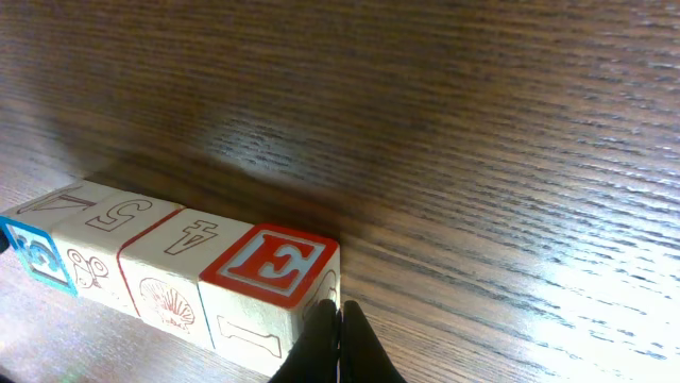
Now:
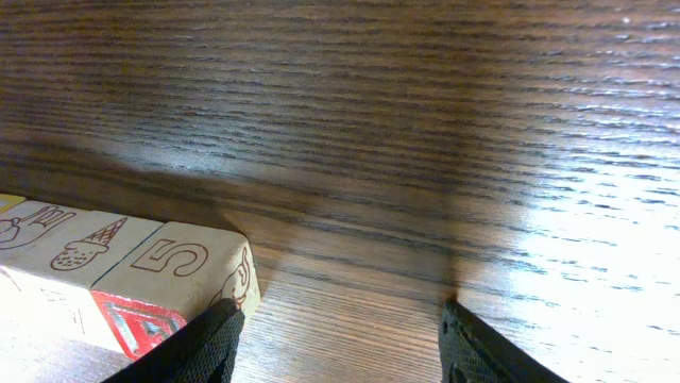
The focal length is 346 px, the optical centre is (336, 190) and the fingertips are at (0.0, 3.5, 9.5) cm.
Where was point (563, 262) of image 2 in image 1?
[593, 320]
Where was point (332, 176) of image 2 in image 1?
[390, 209]
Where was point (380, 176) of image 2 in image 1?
[435, 217]
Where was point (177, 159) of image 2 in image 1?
[249, 171]
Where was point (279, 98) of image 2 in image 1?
[358, 135]
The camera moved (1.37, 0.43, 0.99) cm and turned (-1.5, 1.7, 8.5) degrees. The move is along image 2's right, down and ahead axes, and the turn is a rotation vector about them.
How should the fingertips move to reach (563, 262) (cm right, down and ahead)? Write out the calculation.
Match in image 1: (593, 320)
Lens distortion: small
Without the rotation = (593, 320) rotated by (1.5, -1.7, -8.5) degrees = (591, 270)
Parallax in x = 591 - 563 = 28 px
Pixels from centre = 591 - 336 = 255 px
Depth = (focal length × move right - pixels from centre × move ahead) / parallax = (346 × 1.37 - 255 × 0.99) / 28 = (474.02 - 252.45) / 28 = 221.57 / 28 = 7.9 cm
Right of the camera = (x - centre x) × depth / focal length = (563 - 336) × 7.9 / 346 = 5.2 cm
Down from the camera = (y - centre y) × depth / focal length = (262 - 190) × 7.9 / 346 = 1.6 cm
From the fingertips = (right, down, depth) - fingertips = (5.2, 1.6, 7.9) - (0.0, 3.5, 9.5) = (5.2, -1.9, -1.6) cm
Between the fingers? no
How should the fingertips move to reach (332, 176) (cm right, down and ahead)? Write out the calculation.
Match in image 1: (390, 209)
Lens distortion: small
Without the rotation = (390, 209) rotated by (1.5, -1.7, -8.5) degrees = (381, 193)
Parallax in x = 381 - 332 = 49 px
Pixels from centre = 381 - 336 = 45 px
Depth = (focal length × move right - pixels from centre × move ahead) / parallax = (346 × 1.37 - 45 × 0.99) / 49 = (474.02 - 44.55) / 49 = 429.47 / 49 = 8.8 cm
Right of the camera = (x - centre x) × depth / focal length = (332 - 336) × 8.8 / 346 = -0.1 cm
Down from the camera = (y - centre y) × depth / focal length = (176 - 190) × 8.8 / 346 = -0.4 cm
From the fingertips = (right, down, depth) - fingertips = (-0.1, -0.4, 8.8) - (0.0, 3.5, 9.5) = (-0.1, -3.9, -0.7) cm
Between the fingers? no
